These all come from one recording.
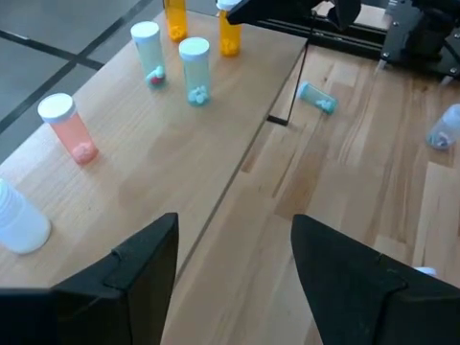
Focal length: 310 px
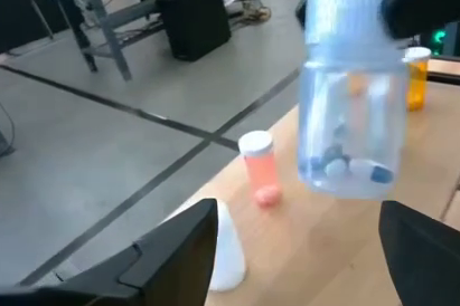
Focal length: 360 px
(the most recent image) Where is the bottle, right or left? right
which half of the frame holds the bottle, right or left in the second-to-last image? left
